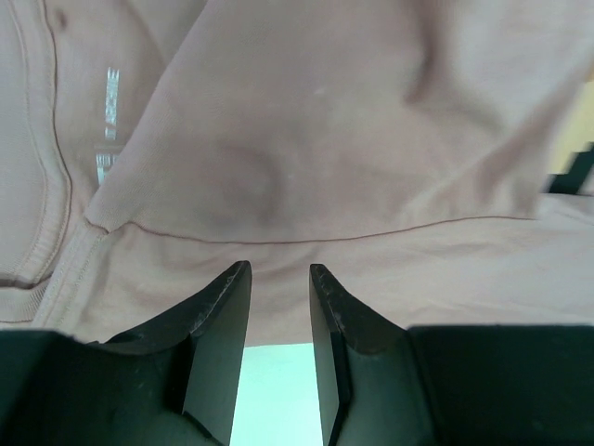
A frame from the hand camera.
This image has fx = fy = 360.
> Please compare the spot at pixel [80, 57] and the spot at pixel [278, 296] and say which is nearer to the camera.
Of the spot at pixel [278, 296] and the spot at pixel [80, 57], the one nearer the lens is the spot at pixel [80, 57].
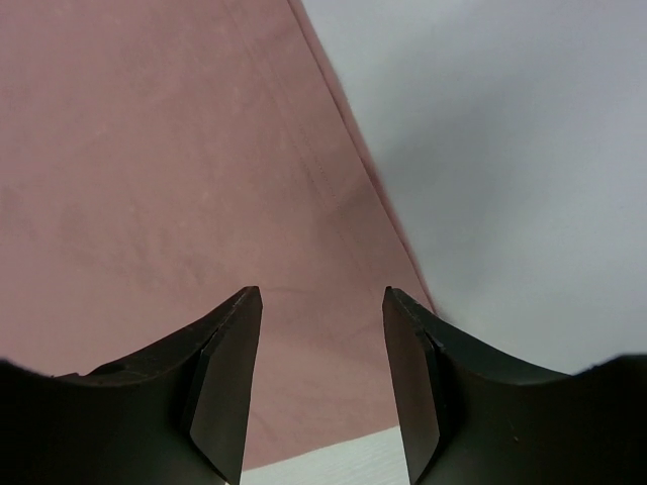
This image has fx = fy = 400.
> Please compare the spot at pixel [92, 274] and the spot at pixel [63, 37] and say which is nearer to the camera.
Of the spot at pixel [63, 37] and the spot at pixel [92, 274], the one nearer the lens is the spot at pixel [63, 37].
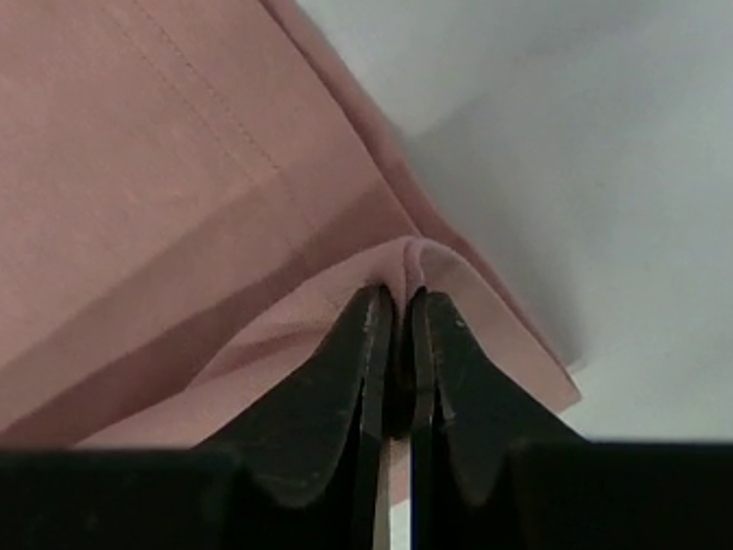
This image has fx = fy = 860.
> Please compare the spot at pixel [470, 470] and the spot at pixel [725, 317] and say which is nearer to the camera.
Of the spot at pixel [725, 317] and the spot at pixel [470, 470], the one nearer the lens is the spot at pixel [470, 470].
